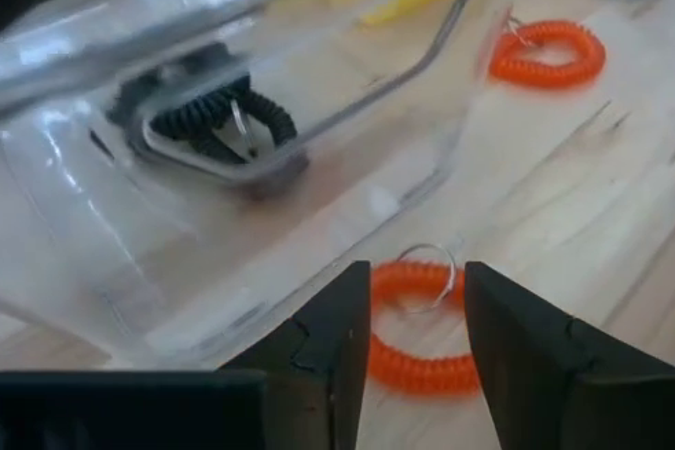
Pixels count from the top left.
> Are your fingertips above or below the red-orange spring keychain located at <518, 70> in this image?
below
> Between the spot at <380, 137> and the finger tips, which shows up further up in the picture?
the spot at <380, 137>
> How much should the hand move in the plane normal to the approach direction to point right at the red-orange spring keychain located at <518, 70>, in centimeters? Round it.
right 6 centimeters, up 4 centimeters
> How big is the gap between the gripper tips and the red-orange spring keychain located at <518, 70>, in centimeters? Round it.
14 centimeters
